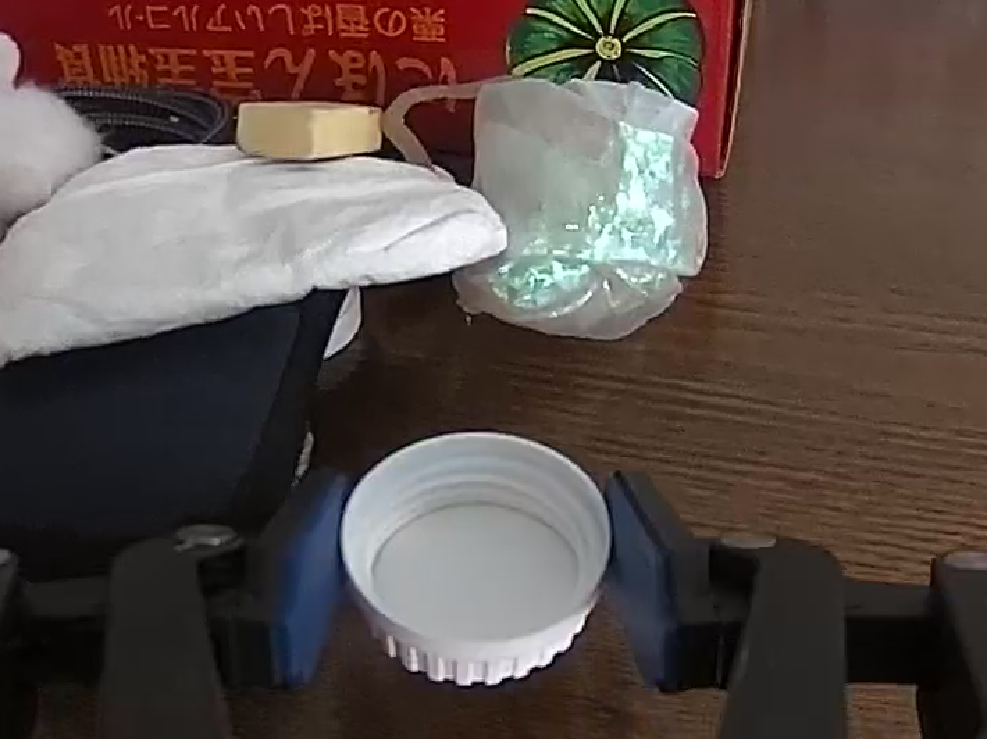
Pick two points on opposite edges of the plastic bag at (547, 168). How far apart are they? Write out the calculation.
True size ~ 5.7 cm
Opposite edges: (547, 81), (547, 332)
Apparent size = 332 - 81 = 251 px
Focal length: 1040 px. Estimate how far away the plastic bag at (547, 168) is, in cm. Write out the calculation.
Depth = focal length * true size / apparent size = 1040 * 5.7 / 251 = 23.6 cm
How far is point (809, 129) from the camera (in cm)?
35.0
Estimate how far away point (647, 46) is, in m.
0.297
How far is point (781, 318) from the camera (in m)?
0.255
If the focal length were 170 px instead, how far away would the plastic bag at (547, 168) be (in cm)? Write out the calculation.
Depth = focal length * true size / apparent size = 170 * 5.7 / 251 = 3.9 cm
